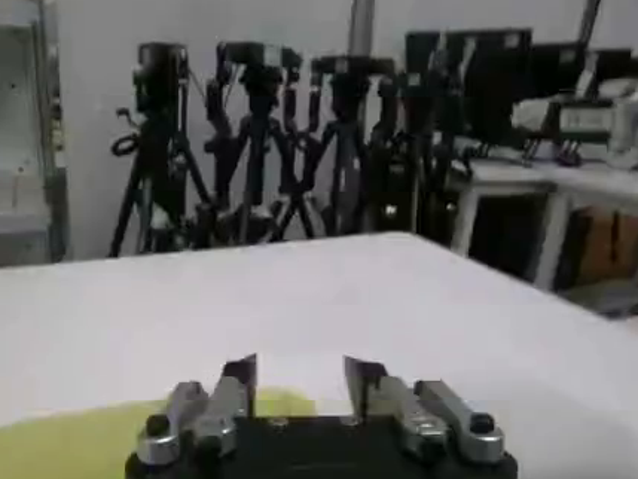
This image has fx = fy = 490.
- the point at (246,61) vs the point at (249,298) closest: The point at (249,298).
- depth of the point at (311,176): 152.8 centimeters.
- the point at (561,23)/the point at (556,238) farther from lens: The point at (561,23).
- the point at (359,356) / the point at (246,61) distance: 95.4 centimeters.
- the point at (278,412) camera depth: 31.9 centimeters.
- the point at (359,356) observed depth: 40.7 centimeters.
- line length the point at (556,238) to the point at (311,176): 79.2 centimeters.
